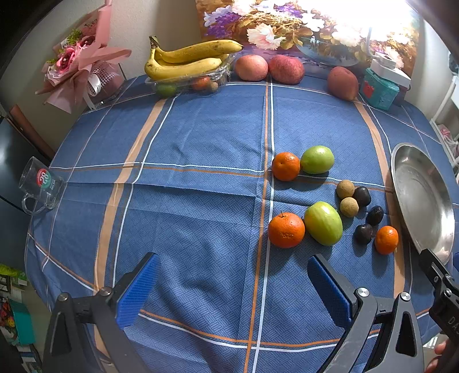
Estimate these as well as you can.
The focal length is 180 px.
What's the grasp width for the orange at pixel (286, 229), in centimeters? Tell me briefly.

The width of the orange at pixel (286, 229) is 3.8 centimeters.

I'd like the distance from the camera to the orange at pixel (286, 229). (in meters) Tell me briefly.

The distance between the lens and the orange at pixel (286, 229) is 0.164 meters.

